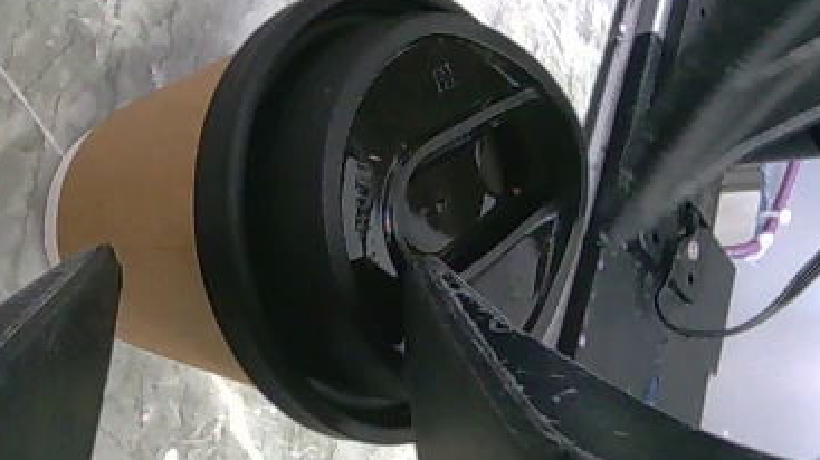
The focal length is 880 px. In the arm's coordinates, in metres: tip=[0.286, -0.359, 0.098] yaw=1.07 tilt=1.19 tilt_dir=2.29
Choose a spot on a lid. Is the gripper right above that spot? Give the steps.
Lid: pixel (313, 141)
Going straight down, the gripper lands at: (255, 272)
Error right in the picture ~ -0.003 m
Error up in the picture ~ 0.019 m
Picture right, in the arm's axes = (cos(yaw), sin(yaw)) = (cos(1.07), sin(1.07)) = (0.480, 0.877)
Picture up, in the arm's axes = (-sin(yaw), cos(yaw)) = (-0.877, 0.480)
Move = error right * picture right + error up * picture up = -0.003 * (0.480, 0.877) + 0.019 * (-0.877, 0.480) = (-0.018, 0.006) m
Target = tip + move = (0.286, -0.359) + (-0.018, 0.006) = (0.268, -0.353) m
Distance to move = sqrt((-0.018)**2 + 0.006**2) = 0.019 m
Lined up (within 0.02 m)? 0.019 < 0.02, so yes
